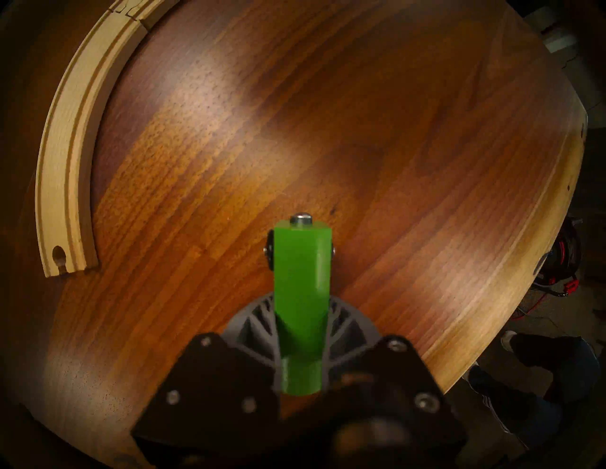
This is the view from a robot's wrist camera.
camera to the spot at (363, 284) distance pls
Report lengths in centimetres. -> 13cm
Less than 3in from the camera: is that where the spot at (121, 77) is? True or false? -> false
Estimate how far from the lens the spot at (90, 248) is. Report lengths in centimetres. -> 11cm
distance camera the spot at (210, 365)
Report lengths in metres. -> 0.07m
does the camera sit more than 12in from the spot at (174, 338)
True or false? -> false
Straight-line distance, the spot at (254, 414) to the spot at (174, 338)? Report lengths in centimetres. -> 10cm
